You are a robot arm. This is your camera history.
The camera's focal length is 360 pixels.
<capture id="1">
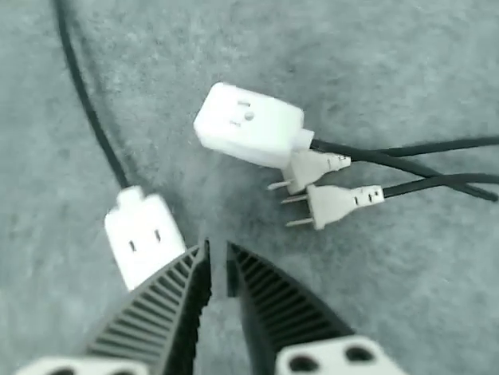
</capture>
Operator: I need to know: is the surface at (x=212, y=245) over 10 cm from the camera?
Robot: yes
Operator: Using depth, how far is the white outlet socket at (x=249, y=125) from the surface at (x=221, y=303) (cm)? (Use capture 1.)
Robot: 9.0 cm
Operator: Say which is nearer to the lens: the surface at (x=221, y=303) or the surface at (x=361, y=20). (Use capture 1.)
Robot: the surface at (x=221, y=303)
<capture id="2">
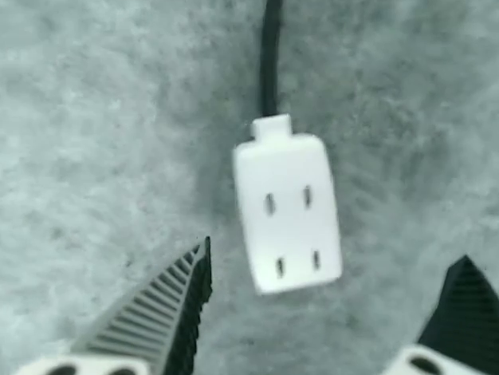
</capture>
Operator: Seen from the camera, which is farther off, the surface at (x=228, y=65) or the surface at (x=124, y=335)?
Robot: the surface at (x=228, y=65)
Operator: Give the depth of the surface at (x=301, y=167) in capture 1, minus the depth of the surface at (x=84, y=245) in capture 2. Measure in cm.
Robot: 5.3 cm
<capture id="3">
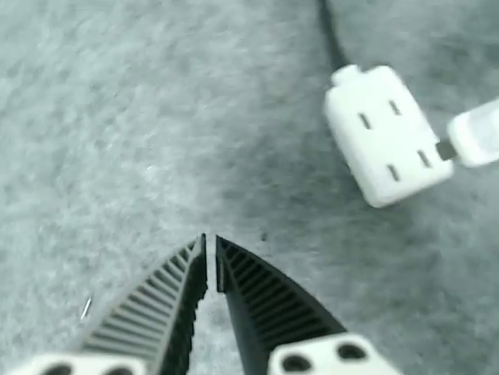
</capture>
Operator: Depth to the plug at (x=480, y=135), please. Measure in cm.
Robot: 12.5 cm
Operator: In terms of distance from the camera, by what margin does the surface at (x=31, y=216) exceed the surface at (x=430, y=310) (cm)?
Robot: 2.7 cm
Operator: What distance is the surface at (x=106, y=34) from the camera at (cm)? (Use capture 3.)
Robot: 17.2 cm
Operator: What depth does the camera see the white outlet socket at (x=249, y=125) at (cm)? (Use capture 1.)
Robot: 17.0 cm
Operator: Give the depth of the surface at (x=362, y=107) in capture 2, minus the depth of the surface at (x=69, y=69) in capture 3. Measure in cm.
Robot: -5.3 cm
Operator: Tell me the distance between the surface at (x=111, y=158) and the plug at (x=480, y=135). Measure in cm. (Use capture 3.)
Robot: 15.1 cm
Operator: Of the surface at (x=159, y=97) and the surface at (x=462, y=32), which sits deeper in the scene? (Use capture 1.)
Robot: the surface at (x=462, y=32)
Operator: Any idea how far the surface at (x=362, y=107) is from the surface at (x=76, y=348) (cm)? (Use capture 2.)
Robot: 10.6 cm
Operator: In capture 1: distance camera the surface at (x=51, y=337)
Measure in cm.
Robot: 16.8 cm
